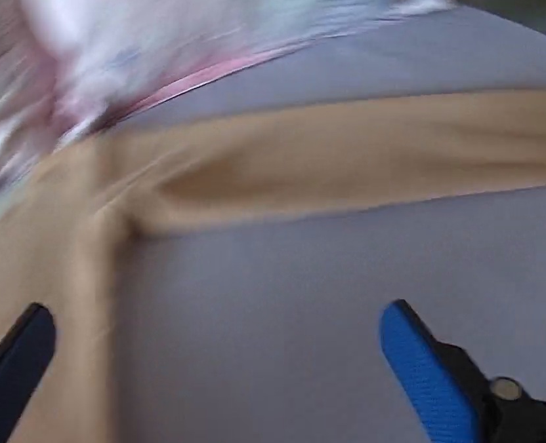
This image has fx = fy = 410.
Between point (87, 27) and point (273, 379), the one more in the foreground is point (273, 379).
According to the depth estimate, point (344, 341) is twenty centimetres from the camera.
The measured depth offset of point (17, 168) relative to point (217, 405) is twenty-one centimetres.
